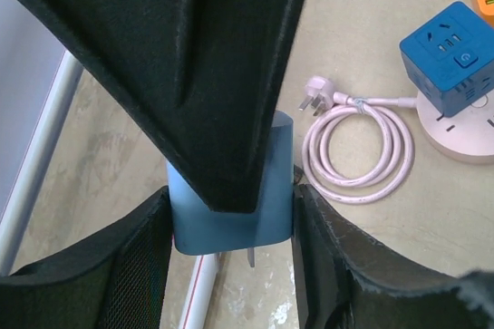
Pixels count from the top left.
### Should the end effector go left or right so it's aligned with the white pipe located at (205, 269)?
Left.

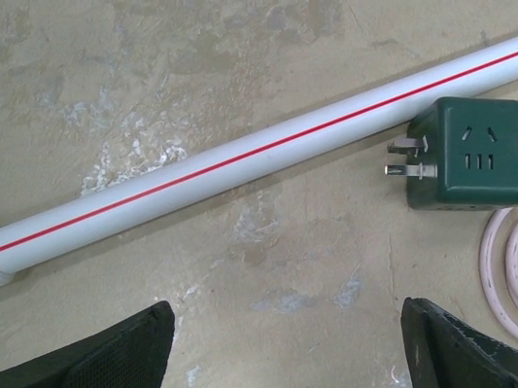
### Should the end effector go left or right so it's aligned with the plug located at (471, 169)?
Right.

